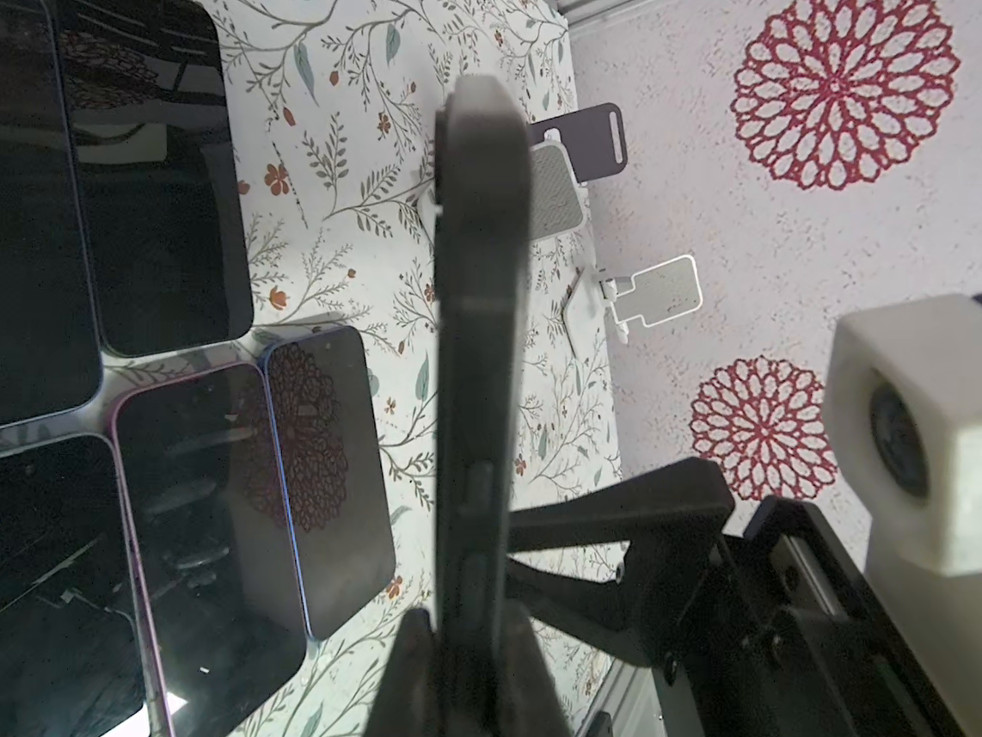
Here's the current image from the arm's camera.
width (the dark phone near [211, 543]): 0.070 m.
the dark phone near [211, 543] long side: 0.146 m.
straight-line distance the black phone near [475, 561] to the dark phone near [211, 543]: 0.225 m.
